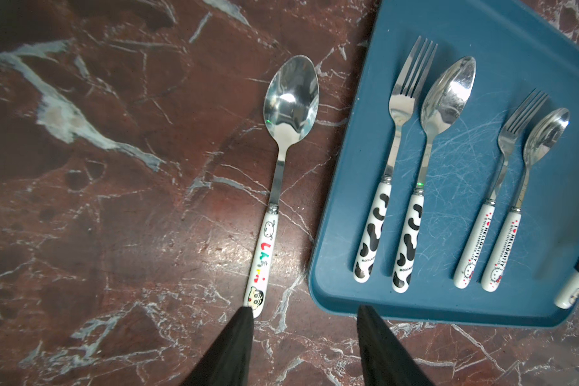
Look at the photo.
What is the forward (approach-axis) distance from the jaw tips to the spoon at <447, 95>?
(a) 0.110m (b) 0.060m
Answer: (a)
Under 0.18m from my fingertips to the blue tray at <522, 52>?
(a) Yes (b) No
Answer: (b)
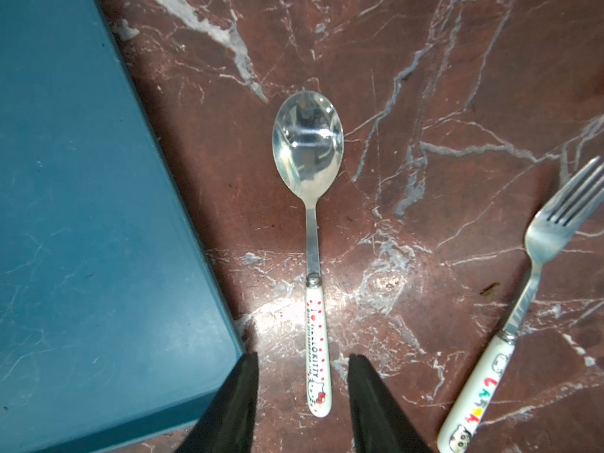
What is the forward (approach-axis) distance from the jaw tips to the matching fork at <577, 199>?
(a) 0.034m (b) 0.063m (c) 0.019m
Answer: (b)
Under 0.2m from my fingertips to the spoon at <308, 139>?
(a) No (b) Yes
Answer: (b)
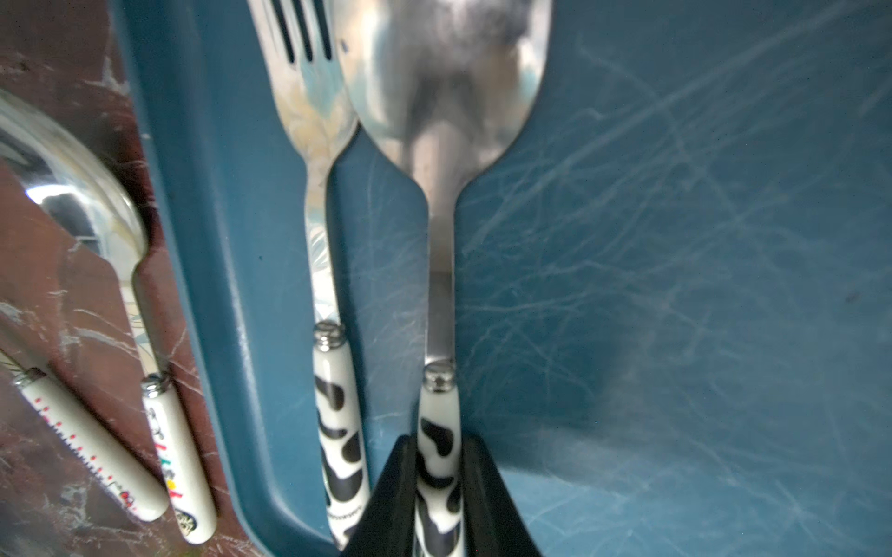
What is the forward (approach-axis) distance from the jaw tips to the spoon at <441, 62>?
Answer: 0.008m
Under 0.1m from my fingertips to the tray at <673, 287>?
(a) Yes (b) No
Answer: (a)
